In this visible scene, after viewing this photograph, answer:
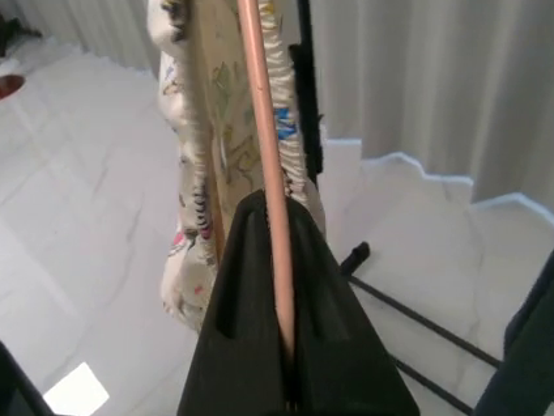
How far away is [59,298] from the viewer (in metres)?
1.350

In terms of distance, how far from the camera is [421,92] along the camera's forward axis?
54.89 inches

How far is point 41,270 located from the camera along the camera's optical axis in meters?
1.455

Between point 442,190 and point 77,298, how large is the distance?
127.2 centimetres

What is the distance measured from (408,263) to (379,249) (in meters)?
0.096

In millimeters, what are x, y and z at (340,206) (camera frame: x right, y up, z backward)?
(214, 6, -1495)

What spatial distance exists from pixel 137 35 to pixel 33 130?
0.775 m

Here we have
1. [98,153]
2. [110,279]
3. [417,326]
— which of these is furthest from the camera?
[98,153]

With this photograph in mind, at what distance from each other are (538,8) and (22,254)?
1769 mm

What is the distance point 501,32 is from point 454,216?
0.536 metres

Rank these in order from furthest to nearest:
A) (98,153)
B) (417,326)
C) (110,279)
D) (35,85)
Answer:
(35,85), (98,153), (110,279), (417,326)

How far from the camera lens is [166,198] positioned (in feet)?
5.429

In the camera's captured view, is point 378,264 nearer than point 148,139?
Yes

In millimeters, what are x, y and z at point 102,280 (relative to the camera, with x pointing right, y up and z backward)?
(-598, -248, -1382)

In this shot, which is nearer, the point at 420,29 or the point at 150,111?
the point at 420,29

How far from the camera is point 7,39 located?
10.408ft

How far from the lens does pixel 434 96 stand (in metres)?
1.353

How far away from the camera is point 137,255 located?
56.89 inches

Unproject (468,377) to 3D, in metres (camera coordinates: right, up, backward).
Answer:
(0.448, -0.400, -1.026)

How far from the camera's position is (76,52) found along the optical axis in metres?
2.835

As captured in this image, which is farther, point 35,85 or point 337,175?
point 35,85

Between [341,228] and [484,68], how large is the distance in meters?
0.606

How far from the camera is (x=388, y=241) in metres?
1.356
